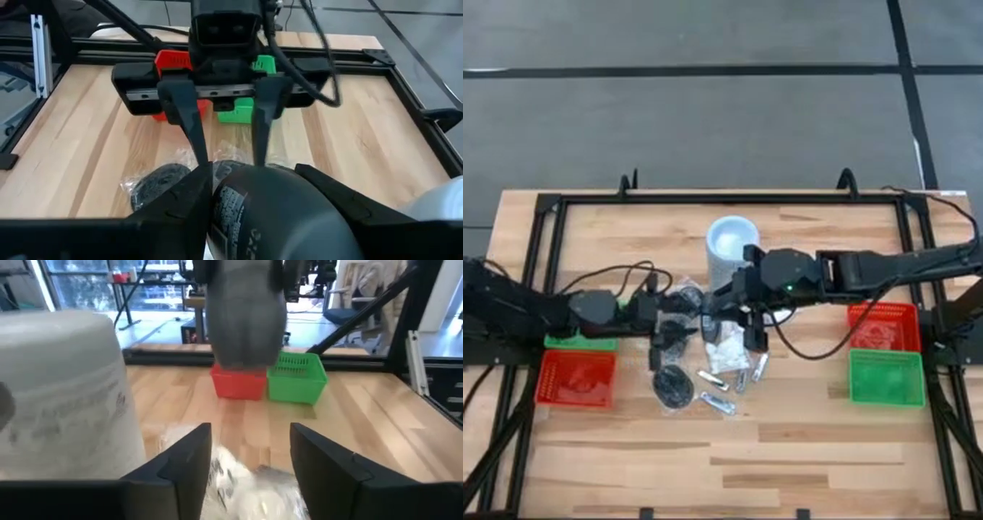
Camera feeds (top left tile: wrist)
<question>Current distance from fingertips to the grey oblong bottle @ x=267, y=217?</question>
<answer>Approximately 4.5 centimetres.</answer>
